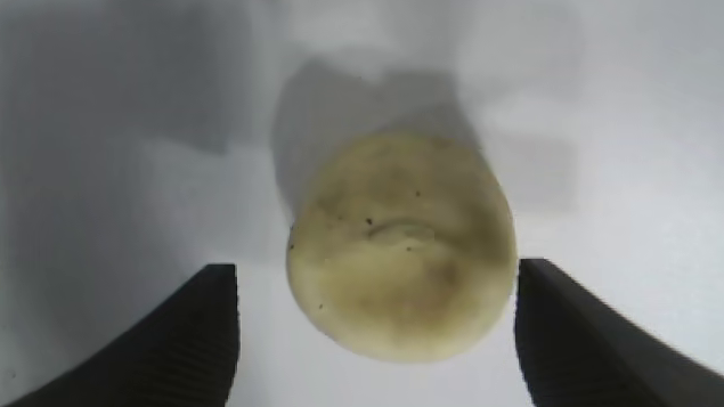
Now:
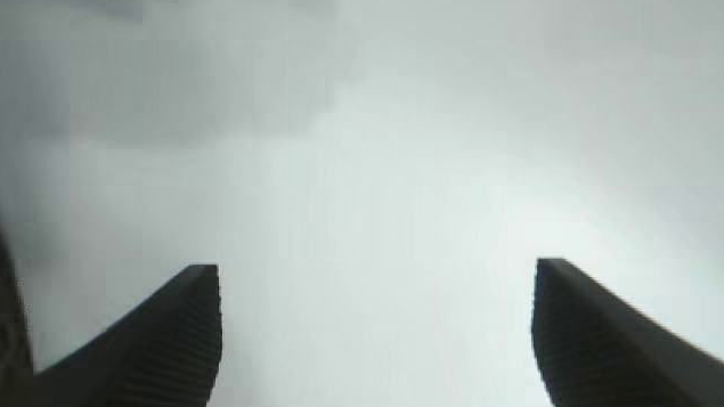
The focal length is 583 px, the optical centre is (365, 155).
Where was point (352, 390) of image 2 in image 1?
out of view
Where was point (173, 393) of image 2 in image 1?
on the gripper
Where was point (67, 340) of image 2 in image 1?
out of view
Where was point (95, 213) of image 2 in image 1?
out of view
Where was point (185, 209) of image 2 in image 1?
out of view
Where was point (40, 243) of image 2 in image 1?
out of view
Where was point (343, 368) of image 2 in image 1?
out of view
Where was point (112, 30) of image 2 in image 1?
out of view
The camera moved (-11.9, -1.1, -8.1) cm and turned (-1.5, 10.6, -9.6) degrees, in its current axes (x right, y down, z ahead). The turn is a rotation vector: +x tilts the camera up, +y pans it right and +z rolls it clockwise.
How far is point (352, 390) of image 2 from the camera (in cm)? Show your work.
Match in image 1: out of view, so can't triangulate
Depth ≈ 29.9 cm
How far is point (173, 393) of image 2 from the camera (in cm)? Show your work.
Match in image 1: it moves with the camera, so can't triangulate
Depth ≈ 9.7 cm
